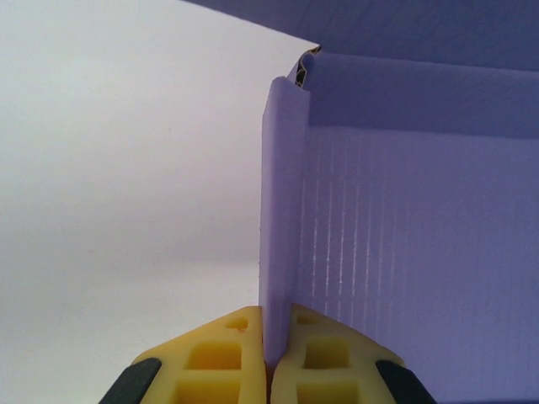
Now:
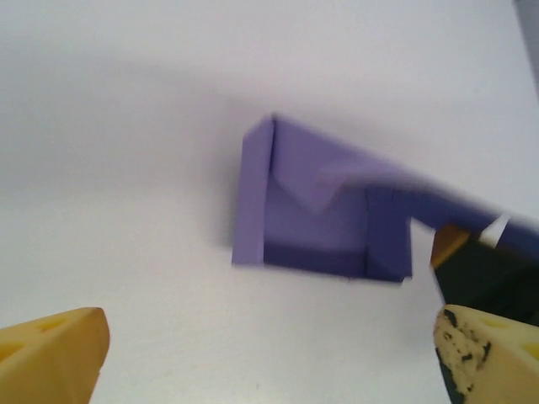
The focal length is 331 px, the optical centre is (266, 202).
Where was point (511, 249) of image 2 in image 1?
moved
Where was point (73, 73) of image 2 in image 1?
[146, 127]
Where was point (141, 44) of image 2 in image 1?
[208, 93]
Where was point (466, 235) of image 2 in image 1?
moved
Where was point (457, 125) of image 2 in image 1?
out of view
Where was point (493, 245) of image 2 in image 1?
moved
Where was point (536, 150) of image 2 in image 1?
out of view
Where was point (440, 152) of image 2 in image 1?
out of view
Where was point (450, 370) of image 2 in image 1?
on the gripper
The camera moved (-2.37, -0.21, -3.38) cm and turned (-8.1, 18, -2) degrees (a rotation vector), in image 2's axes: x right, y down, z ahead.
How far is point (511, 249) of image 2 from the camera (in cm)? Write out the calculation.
Match in image 1: it moved, so can't triangulate
Depth by eye ≈ 21.0 cm
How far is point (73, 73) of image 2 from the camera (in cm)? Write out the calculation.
Match in image 1: (146, 127)
Lens distortion: small
Corrected for the turn = (146, 127) rotated by (8.1, -18, 2) degrees = (2, 48)
Shift in x = 2 - 73 = -71 px
Pixels from centre = 2 - 266 = -264 px
Depth = (focal length * move right - pixels from centre * move ahead) / shift = (331 * (-2.37) - (-264) * (-3.38)) / (-71) = (-784.47 - 892.32) / (-71) = -1676.79 / (-71) = 23.6 cm
